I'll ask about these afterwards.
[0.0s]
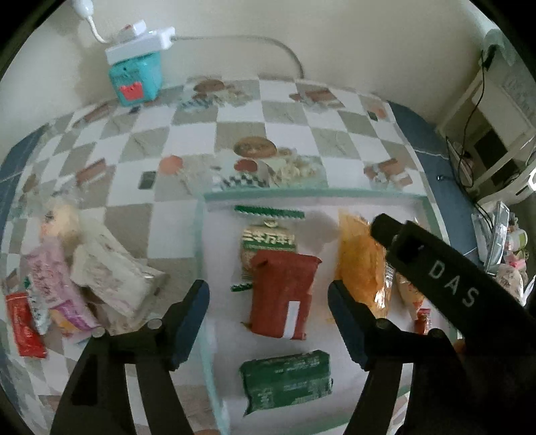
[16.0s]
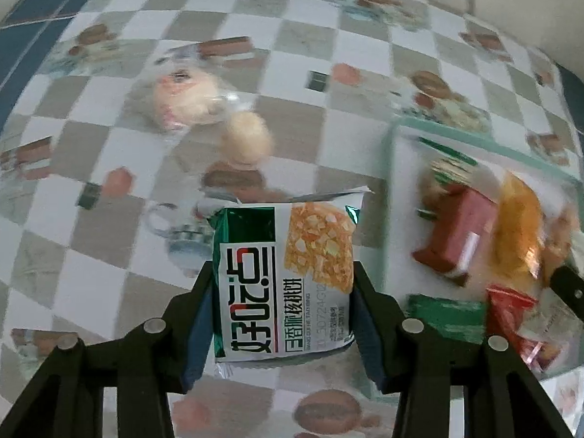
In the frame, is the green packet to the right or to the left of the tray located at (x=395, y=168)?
left
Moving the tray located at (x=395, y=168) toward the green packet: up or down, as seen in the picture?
down
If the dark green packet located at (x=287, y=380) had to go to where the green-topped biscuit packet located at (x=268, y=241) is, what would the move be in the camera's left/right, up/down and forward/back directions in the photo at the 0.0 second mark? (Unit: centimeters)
1.5 to the left; 10.8 up; 4.3 forward
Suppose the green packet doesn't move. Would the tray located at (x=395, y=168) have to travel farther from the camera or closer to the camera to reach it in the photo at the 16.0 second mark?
closer
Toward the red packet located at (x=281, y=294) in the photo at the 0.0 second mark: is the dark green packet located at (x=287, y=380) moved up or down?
up
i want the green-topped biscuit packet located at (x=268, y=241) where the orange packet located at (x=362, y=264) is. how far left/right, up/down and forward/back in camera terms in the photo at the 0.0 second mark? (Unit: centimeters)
8.0 to the right; 1.9 down; 1.3 back
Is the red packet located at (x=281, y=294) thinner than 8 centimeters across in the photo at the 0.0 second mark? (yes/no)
yes
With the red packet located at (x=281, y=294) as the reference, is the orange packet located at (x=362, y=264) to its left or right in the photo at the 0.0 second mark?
right
